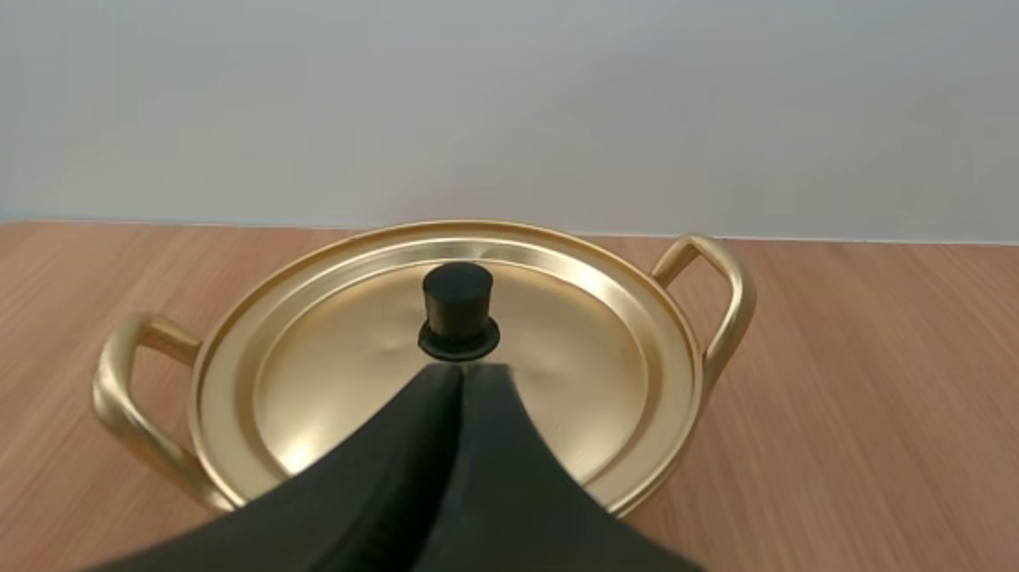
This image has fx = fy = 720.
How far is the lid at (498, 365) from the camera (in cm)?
23.7
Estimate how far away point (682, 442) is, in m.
0.209
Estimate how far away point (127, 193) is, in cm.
43.9
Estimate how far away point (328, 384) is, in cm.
22.5
